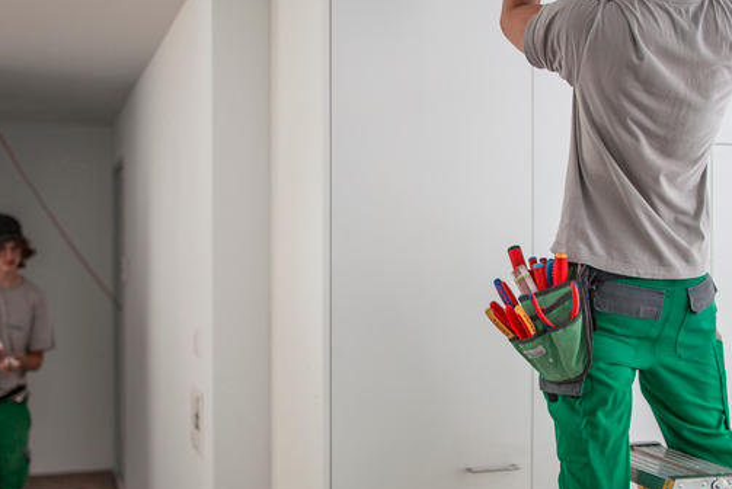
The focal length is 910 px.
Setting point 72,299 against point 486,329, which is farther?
point 72,299

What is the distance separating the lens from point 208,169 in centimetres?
267

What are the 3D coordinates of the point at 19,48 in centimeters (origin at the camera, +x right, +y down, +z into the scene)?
(-150, -85, 393)

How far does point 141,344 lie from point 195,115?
6.16ft

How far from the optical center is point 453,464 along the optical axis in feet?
7.47

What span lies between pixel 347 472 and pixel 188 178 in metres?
1.28

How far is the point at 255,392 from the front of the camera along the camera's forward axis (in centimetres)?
265

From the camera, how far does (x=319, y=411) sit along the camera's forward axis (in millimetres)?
2193

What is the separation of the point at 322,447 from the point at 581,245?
900 millimetres

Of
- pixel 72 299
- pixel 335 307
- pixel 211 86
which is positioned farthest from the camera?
pixel 72 299

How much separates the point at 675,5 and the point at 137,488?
3.96 metres

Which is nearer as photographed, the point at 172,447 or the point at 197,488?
the point at 197,488

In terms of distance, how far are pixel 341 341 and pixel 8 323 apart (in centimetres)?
258

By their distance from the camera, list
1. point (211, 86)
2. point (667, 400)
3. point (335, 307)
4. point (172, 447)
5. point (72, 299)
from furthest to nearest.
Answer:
point (72, 299) → point (172, 447) → point (211, 86) → point (335, 307) → point (667, 400)

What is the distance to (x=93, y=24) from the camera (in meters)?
3.48

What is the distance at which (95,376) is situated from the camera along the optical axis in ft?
20.8

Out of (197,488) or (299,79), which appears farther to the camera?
(197,488)

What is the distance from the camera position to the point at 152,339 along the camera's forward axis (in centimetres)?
405

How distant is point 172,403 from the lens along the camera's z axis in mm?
3444

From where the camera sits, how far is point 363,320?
7.28 ft

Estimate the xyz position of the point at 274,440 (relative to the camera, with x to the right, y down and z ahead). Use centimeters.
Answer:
(-27, 57, 262)

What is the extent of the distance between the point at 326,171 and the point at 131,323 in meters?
3.03

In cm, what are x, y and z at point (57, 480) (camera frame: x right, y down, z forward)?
(-209, 160, 608)
